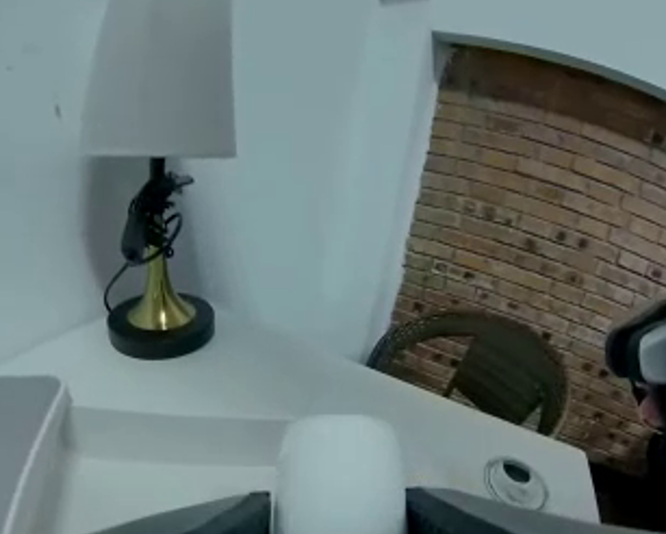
<question>Tell me which of the tray at pixel (152, 441) and pixel (573, 200) is more distant from the lens.
[A] the tray at pixel (152, 441)
[B] pixel (573, 200)</question>
<answer>B</answer>
<question>Who's closer to the camera, pixel (541, 57) or the small white cylinder at pixel (341, 528)?
[A] the small white cylinder at pixel (341, 528)
[B] pixel (541, 57)</question>
<answer>A</answer>
<question>Need to know the nearer one: pixel (434, 441) or pixel (493, 248).
[A] pixel (493, 248)
[B] pixel (434, 441)</question>
<answer>B</answer>
<question>Depth reading at pixel (571, 287)?
[A] 177.1 cm
[B] 57.5 cm
[C] 100.9 cm</question>
<answer>C</answer>
<question>Pixel (198, 528) or pixel (450, 224), farther from camera?
[A] pixel (198, 528)
[B] pixel (450, 224)</question>
<answer>B</answer>
